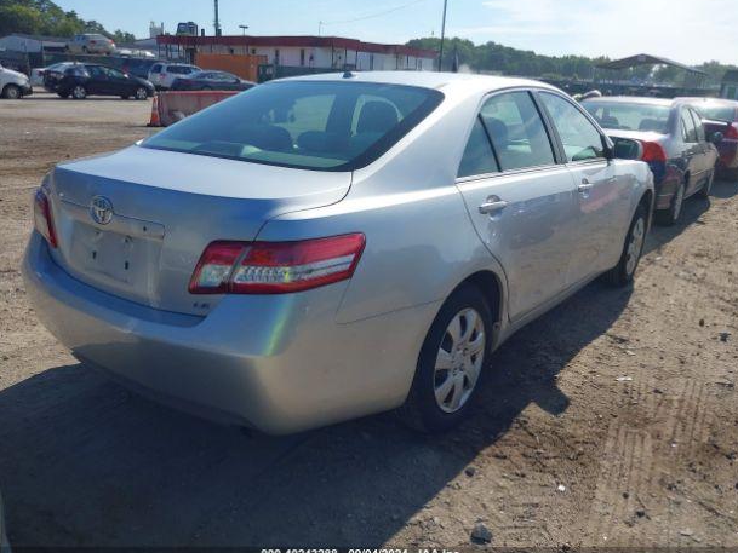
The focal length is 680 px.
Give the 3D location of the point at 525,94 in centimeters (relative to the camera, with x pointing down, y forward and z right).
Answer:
(-109, 408, 94)

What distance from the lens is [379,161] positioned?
290 cm

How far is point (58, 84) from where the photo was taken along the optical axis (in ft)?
95.3

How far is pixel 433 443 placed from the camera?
3.30m

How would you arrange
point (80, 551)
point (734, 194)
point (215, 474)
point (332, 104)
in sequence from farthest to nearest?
point (734, 194)
point (332, 104)
point (215, 474)
point (80, 551)

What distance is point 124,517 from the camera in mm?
2662

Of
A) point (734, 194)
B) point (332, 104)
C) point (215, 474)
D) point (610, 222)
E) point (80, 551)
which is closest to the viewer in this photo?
point (80, 551)

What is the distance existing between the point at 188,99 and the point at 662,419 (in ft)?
50.9

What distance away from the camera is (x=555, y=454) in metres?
3.28

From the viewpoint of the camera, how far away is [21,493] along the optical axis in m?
2.77

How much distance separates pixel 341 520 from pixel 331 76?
2504 millimetres

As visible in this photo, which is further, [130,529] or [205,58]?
[205,58]

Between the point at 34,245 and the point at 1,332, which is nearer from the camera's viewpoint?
the point at 34,245

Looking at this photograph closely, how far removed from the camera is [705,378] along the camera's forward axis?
13.8 feet

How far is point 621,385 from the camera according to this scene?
4.05 meters

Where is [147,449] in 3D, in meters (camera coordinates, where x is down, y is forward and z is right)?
(0.79, 3.11, -1.01)

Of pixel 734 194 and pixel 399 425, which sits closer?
pixel 399 425

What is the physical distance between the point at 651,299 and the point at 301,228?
4180mm

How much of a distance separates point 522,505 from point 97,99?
3192 centimetres

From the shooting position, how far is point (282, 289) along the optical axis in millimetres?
2362

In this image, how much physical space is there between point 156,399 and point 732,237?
25.0 ft

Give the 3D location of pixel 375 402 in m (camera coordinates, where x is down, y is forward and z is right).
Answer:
(0.52, 2.82, 0.02)

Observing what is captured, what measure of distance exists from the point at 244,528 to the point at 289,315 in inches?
35.9
